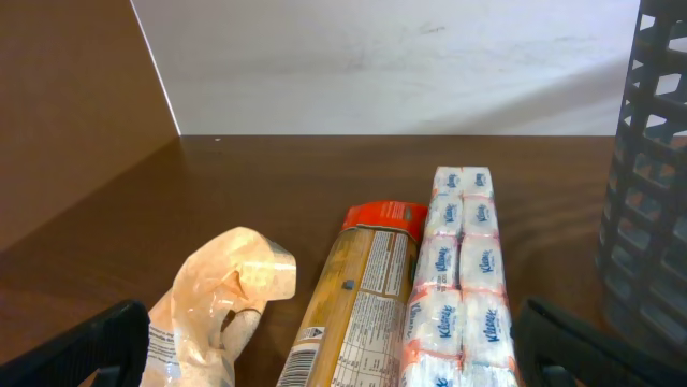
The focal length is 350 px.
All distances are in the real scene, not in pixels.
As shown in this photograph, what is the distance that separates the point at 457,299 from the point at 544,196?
27.4cm

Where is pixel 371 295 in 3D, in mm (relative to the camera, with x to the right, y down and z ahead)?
(22, 82, 284)

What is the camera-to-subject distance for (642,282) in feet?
0.753

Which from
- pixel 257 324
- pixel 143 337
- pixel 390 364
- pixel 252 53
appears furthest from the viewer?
pixel 252 53

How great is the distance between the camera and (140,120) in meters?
0.661

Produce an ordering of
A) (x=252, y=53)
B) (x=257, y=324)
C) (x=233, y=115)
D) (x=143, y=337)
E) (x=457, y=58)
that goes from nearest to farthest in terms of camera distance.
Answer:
(x=143, y=337)
(x=257, y=324)
(x=457, y=58)
(x=252, y=53)
(x=233, y=115)

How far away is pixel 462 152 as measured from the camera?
55.0 centimetres

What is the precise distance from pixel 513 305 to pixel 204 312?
0.858 feet

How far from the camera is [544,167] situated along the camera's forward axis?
0.486 meters

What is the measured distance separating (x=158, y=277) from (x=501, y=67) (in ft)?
1.811

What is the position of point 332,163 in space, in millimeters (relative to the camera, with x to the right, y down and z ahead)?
(-21, -49, 563)

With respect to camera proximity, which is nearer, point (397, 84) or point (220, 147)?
point (397, 84)

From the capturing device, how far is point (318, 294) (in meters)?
0.300

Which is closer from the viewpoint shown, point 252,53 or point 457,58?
point 457,58

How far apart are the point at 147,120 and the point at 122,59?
0.115 m

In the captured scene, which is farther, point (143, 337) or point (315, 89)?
point (315, 89)

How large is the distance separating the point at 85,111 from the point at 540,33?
70.9 centimetres

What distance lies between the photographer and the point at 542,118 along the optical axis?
559mm

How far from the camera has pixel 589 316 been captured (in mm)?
279

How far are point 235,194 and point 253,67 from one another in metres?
0.264

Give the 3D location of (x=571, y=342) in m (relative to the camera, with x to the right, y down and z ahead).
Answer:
(0.047, 0.030, 0.071)

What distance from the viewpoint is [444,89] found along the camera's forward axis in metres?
0.574

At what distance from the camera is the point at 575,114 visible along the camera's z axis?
54.4 centimetres
